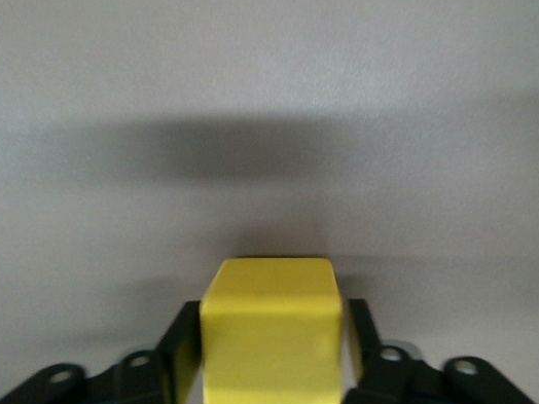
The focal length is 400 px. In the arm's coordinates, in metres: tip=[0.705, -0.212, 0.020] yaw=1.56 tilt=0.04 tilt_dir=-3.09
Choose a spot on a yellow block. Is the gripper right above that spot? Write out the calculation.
Yellow block: pixel (268, 336)
Spot straight below the gripper: (275, 318)
Error right in the picture ≈ 0.000 m
Error up in the picture ≈ 0.006 m, after correcting for the viewing angle (in raw pixels, the point is below the landing spot)
Picture right, in the arm's axes = (cos(yaw), sin(yaw)) = (cos(1.56), sin(1.56)) = (0.011, 1.000)
Picture up, in the arm's axes = (-sin(yaw), cos(yaw)) = (-1.000, 0.011)
Move = error right · picture right + error up · picture up = 0.000 · (0.011, 1.000) + 0.006 · (-1.000, 0.011) = (-0.006, 0.000) m
Target = tip + move = (0.705, -0.212) + (-0.006, 0.000) = (0.699, -0.212) m
Length of the move = √((-0.006)² + 0.000²) = 0.006 m
Lined up (within 0.02 m)? 0.006 < 0.02, so yes
